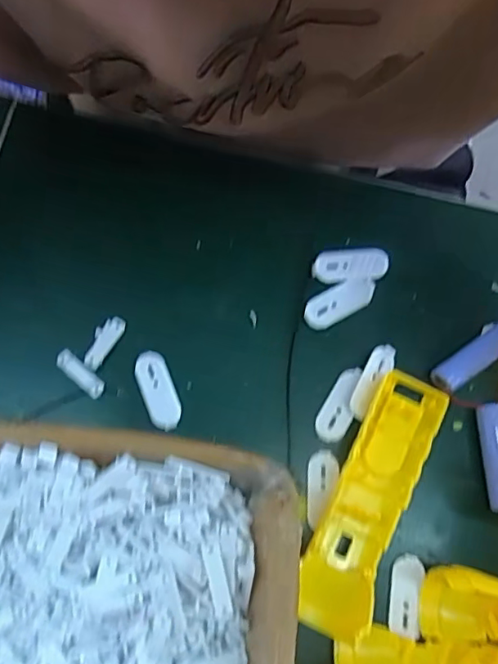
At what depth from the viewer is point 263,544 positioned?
0.885 feet

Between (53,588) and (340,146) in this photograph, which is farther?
(340,146)

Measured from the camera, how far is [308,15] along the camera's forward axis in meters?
0.28

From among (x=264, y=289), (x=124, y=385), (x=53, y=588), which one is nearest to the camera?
(x=53, y=588)

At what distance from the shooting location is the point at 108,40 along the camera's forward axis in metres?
0.27

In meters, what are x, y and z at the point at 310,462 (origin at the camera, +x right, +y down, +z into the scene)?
(0.038, 0.086, 0.351)

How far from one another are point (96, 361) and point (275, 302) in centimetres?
12.7

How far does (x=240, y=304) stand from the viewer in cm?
38.3

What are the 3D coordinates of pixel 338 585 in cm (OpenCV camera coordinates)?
(5.2, 15.2, 31.6)

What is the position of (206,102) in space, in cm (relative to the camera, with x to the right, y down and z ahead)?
(-2.6, -12.4, 32.1)

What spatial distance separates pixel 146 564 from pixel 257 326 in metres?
0.17

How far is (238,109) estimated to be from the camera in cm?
33.3

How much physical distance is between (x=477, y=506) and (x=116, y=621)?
0.778ft

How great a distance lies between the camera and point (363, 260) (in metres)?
0.40

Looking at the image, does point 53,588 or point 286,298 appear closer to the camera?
point 53,588

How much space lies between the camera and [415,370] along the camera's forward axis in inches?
14.80

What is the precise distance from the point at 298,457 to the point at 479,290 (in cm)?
17.5

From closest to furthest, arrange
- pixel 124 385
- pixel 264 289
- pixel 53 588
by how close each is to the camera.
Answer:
pixel 53 588 → pixel 124 385 → pixel 264 289

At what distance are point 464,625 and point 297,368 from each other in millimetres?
186

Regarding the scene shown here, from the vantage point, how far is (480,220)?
1.496 ft

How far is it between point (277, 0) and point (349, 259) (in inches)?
6.55

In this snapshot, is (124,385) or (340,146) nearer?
(124,385)

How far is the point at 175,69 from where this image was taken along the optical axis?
0.29 meters
